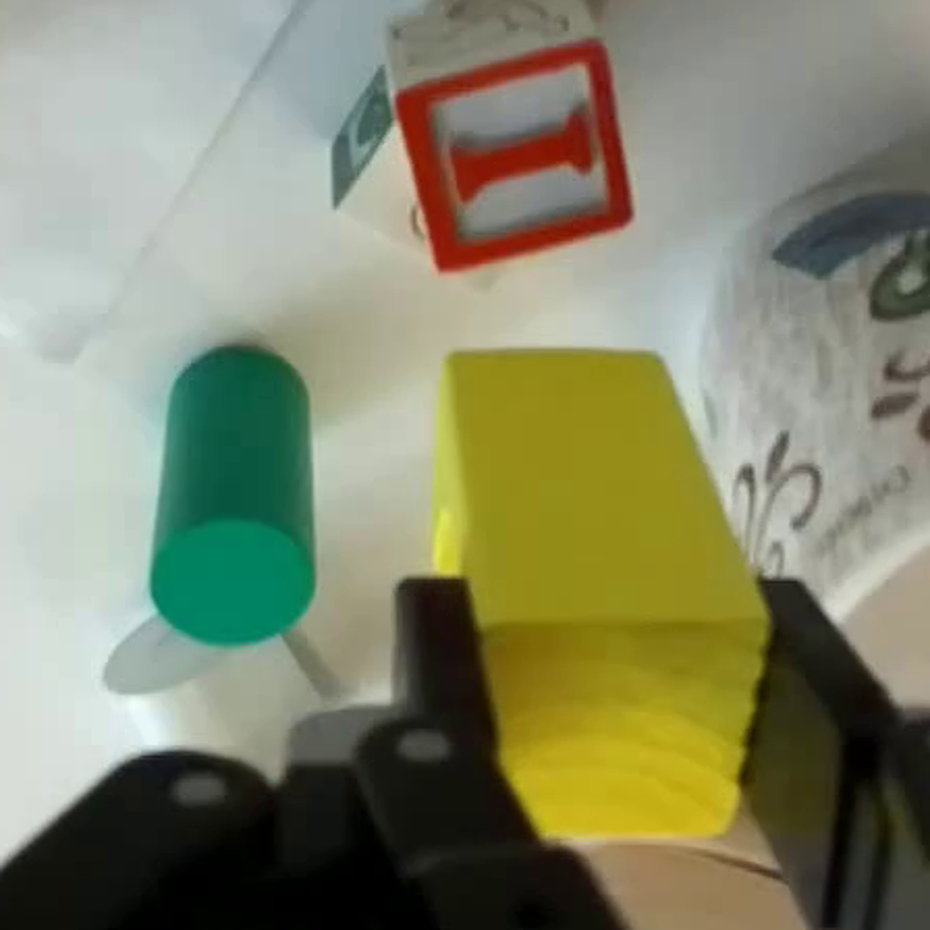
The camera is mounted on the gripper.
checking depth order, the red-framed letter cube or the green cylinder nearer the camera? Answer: The red-framed letter cube
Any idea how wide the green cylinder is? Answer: 1.1 inches
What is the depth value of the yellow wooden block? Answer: 6.8 inches
